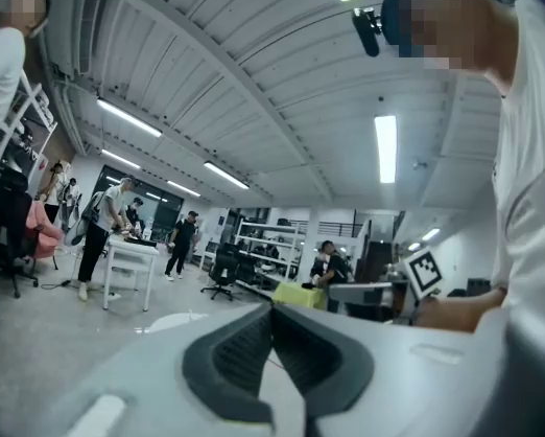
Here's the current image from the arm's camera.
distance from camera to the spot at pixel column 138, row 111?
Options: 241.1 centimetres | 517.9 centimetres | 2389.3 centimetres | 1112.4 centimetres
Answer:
241.1 centimetres
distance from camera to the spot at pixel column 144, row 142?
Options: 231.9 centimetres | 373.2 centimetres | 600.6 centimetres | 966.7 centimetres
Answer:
373.2 centimetres
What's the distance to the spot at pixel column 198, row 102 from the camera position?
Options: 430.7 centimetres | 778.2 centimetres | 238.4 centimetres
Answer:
238.4 centimetres
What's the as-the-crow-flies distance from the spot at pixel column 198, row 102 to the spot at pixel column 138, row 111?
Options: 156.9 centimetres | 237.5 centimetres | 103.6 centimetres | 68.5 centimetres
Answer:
156.9 centimetres
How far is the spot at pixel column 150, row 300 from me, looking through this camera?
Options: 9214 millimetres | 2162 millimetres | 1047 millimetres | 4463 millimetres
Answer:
2162 millimetres
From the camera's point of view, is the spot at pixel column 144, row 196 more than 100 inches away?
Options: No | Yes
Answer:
Yes
